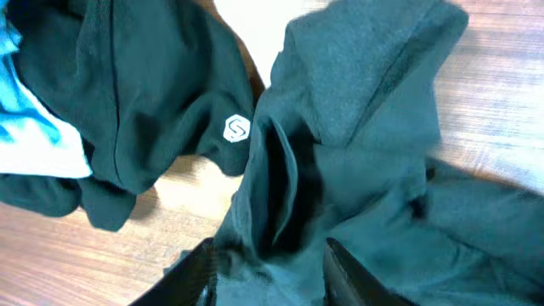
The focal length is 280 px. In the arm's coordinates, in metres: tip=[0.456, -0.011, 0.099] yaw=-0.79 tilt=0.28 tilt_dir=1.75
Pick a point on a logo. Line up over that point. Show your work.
Logo: pixel (236, 123)
Going straight down, the gripper lands at: (299, 175)
Error right in the image ~ -0.043 m
Error up in the image ~ 0.027 m
Image right, in the arm's axes = (cos(yaw), sin(yaw)) = (cos(-0.79), sin(-0.79)) = (0.704, -0.710)
Image up, in the arm's axes = (-sin(yaw), cos(yaw)) = (0.710, 0.704)
Move = error right * image right + error up * image up = -0.043 * (0.704, -0.710) + 0.027 * (0.710, 0.704) = (-0.011, 0.050) m
Target = tip + move = (0.456, -0.011) + (-0.011, 0.050) = (0.445, 0.039) m
Distance to move = sqrt((-0.011)**2 + 0.050**2) = 0.051 m
Lined up before moving (within 0.02 m)? 0.051 >= 0.02, so no
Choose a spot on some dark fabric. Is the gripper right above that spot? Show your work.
Dark fabric: pixel (129, 64)
Going straight down, the gripper lands at: (299, 175)
Error right in the image ~ -0.103 m
Error up in the image ~ 0.062 m
Image right, in the arm's axes = (cos(yaw), sin(yaw)) = (cos(-0.79), sin(-0.79)) = (0.704, -0.710)
Image up, in the arm's axes = (-sin(yaw), cos(yaw)) = (0.710, 0.704)
Move = error right * image right + error up * image up = -0.103 * (0.704, -0.710) + 0.062 * (0.710, 0.704) = (-0.028, 0.117) m
Target = tip + move = (0.456, -0.011) + (-0.028, 0.117) = (0.428, 0.106) m
Distance to move = sqrt((-0.028)**2 + 0.117**2) = 0.120 m
Lined up (within 0.02 m)? 0.120 >= 0.02, so no
